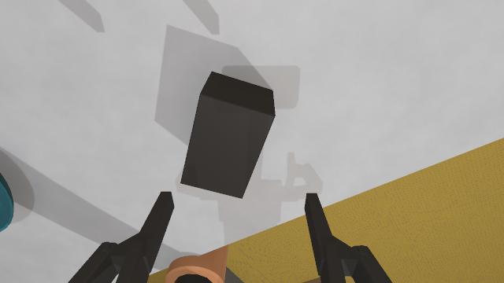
the box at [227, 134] approach depth from the gripper tips (mm)	64
pixel [168, 61] from gripper fingertips (mm)	152
left/right shift for the box (mm)	left by 12
end effector lateral offset to pixel [289, 45] (mm)	right by 40
